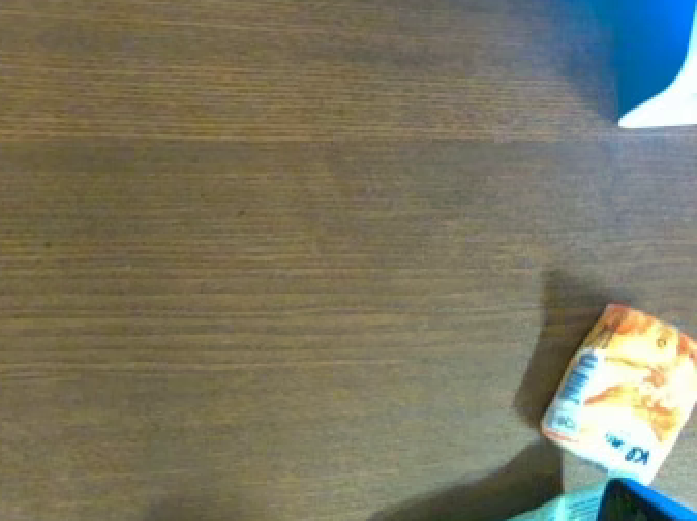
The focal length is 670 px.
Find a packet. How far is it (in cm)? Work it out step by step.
Pixel: (642, 369)
Endpoints: (590, 460), (666, 323)
Apparent size = √((666 − 590)² + (460 − 323)²) = 157 px
Actual size ≈ 7.5 cm
Distance = focal length × actual size / apparent size = 670 × 7.5 / 157 = 32.0 cm
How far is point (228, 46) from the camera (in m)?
0.307
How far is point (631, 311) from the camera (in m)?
0.322
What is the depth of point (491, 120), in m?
0.330
